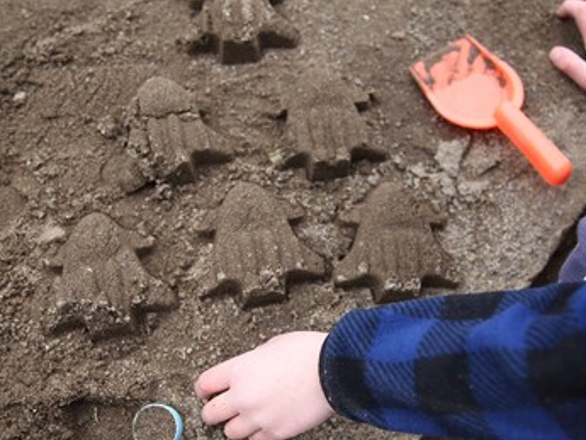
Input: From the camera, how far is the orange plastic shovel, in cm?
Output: 79.8 cm
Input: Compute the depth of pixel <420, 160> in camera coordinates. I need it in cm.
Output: 78.0 cm
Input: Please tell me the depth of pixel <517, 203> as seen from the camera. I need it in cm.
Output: 76.8 cm
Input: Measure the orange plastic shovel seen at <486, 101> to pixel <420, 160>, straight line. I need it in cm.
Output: 8.1 cm
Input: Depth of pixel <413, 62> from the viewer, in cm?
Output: 82.6 cm
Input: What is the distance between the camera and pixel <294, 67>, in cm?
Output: 81.4 cm
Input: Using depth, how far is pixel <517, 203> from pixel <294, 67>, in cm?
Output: 22.1 cm
